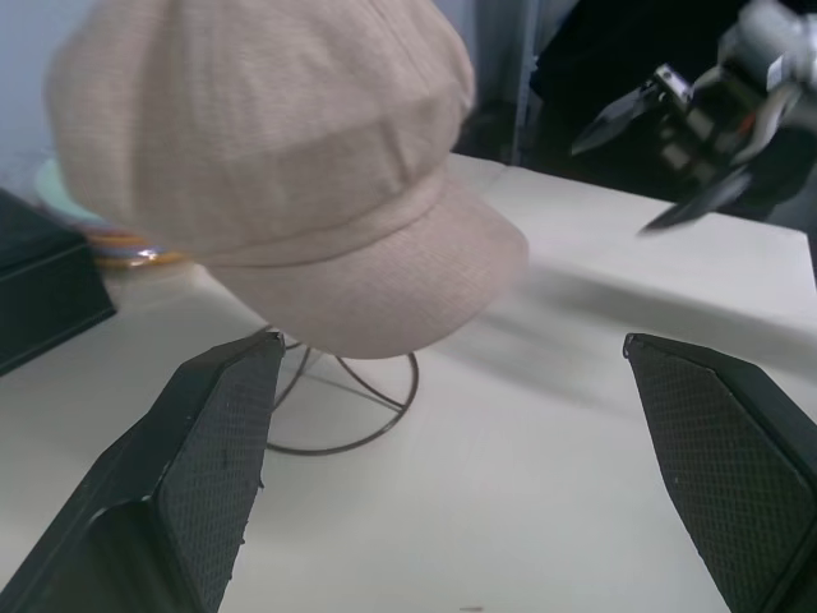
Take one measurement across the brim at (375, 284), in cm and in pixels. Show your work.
Real size ≈ 11.9 cm
Endpoints: (273, 324), (517, 231)
Apparent size = √((517 − 273)² + (324 − 231)²) = 261 px
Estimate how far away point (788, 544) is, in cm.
6.1
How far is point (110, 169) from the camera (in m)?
0.165
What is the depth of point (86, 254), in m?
0.387
